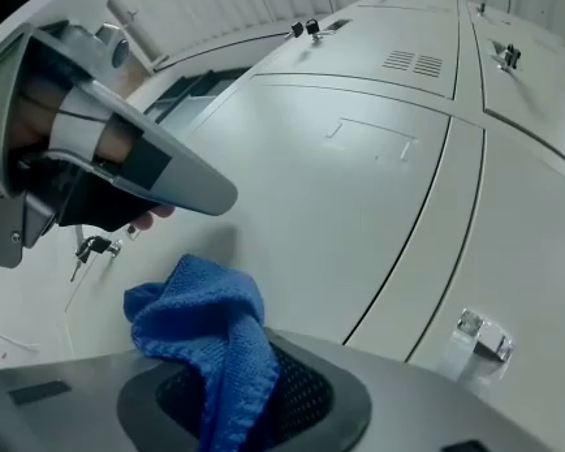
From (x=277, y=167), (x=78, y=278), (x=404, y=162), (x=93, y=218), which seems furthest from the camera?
(x=78, y=278)

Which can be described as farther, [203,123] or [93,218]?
[203,123]

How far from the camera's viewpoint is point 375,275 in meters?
0.10

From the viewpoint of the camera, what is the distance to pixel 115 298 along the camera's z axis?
0.14 m

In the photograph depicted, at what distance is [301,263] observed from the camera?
0.12 m

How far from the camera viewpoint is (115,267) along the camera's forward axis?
164 millimetres

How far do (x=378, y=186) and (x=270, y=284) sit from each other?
0.310ft

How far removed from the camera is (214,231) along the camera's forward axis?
0.15 metres

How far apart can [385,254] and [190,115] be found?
2.69 meters

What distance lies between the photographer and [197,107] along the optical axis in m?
2.12

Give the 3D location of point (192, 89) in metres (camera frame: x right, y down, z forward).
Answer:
(-1.255, -2.032, 2.350)

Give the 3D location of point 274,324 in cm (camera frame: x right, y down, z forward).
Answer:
(-0.4, 5.7, 10.6)

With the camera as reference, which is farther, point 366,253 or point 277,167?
point 277,167

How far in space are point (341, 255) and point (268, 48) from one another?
2542mm

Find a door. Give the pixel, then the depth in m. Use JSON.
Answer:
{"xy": [352, 210], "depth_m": 0.124}

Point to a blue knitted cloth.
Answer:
(203,340)

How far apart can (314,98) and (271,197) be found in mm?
127

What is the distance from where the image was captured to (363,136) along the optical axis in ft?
0.49

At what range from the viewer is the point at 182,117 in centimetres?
212.9
